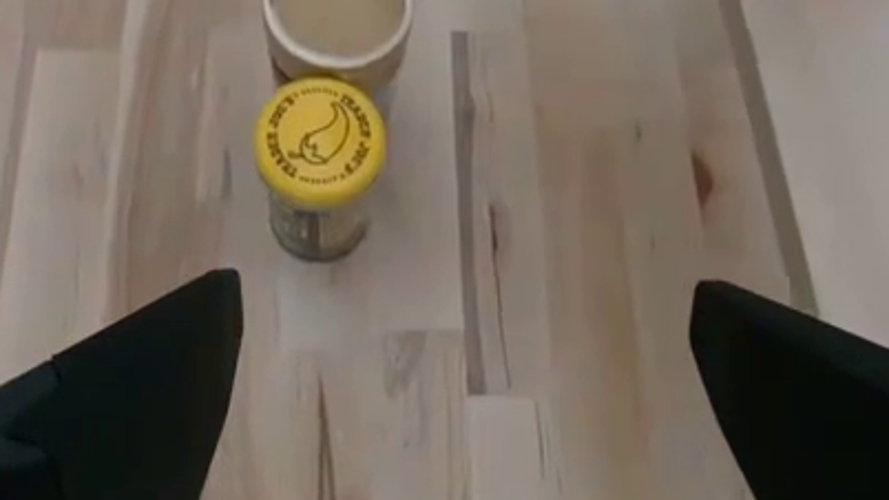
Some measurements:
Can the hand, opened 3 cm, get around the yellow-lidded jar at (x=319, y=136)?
no
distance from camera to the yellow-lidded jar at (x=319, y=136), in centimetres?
26.0 cm
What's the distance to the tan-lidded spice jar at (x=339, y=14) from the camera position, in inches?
11.0 in
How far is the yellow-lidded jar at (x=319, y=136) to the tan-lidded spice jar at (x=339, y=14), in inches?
2.1 in
